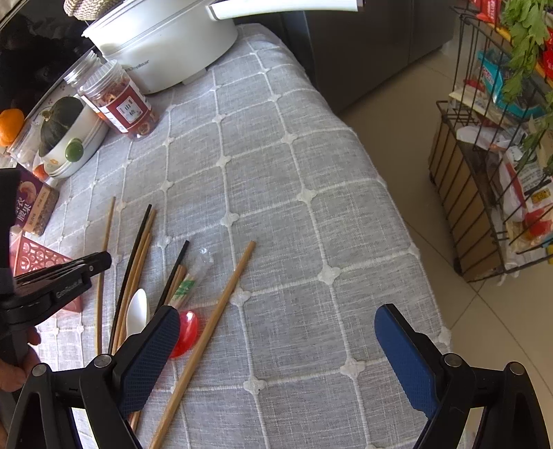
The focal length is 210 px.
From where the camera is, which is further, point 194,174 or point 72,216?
point 72,216

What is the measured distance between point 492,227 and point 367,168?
0.23 m

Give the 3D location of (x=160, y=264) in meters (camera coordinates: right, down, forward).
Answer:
(-0.114, 0.032, 0.227)

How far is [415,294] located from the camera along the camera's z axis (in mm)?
162

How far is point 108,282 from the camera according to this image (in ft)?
0.78

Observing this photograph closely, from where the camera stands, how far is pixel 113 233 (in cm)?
26.0

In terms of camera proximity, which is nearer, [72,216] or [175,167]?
[175,167]

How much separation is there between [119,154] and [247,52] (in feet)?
0.85

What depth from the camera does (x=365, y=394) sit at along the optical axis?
141mm

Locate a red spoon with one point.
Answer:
(185, 332)

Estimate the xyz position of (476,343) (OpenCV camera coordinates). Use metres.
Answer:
(0.417, 0.234, 0.370)

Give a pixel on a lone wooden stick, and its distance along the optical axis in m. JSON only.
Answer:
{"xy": [219, 310], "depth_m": 0.192}

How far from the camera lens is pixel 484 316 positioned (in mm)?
384

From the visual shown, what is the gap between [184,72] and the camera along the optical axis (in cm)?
31.5

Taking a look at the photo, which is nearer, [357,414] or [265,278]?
[357,414]

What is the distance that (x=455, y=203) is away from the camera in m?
0.38

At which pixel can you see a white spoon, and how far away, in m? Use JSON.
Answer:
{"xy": [137, 313], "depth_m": 0.203}

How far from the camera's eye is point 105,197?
0.29 m

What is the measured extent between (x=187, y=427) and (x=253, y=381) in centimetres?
8.1

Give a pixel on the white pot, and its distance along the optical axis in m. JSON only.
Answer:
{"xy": [166, 45], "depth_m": 0.261}

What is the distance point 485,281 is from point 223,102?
60.1 cm
